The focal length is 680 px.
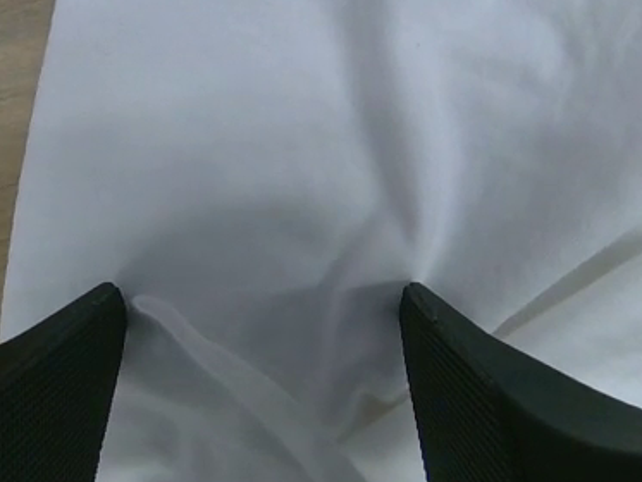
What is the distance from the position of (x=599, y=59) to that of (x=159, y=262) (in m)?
0.105

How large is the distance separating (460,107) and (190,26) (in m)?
0.059

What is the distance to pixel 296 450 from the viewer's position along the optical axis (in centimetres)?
16.3

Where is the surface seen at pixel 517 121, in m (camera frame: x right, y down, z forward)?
(0.042, -0.026, 0.147)

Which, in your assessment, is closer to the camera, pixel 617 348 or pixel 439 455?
pixel 439 455

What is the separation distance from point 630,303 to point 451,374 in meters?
0.072

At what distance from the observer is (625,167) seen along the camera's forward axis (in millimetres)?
151

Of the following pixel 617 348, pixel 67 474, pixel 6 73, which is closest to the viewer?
pixel 67 474

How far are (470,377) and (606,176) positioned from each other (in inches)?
3.03

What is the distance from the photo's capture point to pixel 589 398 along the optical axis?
8.6cm

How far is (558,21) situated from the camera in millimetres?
143

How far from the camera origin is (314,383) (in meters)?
0.158

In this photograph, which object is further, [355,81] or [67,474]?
[355,81]

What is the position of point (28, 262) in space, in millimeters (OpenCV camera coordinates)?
(-65, 5, 147)

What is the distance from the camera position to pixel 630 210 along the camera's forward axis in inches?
6.04

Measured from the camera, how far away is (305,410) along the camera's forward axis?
0.526 ft

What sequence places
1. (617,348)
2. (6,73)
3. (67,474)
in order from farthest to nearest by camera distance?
(617,348) → (6,73) → (67,474)

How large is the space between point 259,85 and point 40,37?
0.046m

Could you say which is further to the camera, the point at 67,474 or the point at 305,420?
the point at 305,420

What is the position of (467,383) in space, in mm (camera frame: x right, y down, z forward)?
(20, 20, 97)

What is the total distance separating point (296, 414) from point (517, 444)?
9.0 centimetres

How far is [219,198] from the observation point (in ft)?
0.474

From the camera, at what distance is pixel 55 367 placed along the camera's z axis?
104 millimetres
